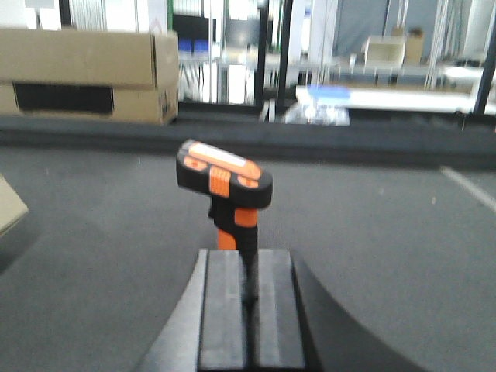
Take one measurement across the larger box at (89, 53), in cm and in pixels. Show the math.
Physical size ≈ 12.8 cm
Edge pixels: (88, 84), (90, 31)
Size in pixels = √((90 − 88)² + (84 − 31)²) = 53 px
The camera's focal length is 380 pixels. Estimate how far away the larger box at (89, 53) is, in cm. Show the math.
Distance from the camera = focal length × physical size / size in pixels = 380 × 12.8 / 53 = 91.8 cm
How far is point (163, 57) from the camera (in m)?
1.027
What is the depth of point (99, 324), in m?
0.418
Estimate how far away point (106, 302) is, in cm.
45.2
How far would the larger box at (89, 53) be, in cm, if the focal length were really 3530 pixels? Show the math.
Distance from the camera = focal length × physical size / size in pixels = 3530 × 12.8 / 53 = 852.5 cm
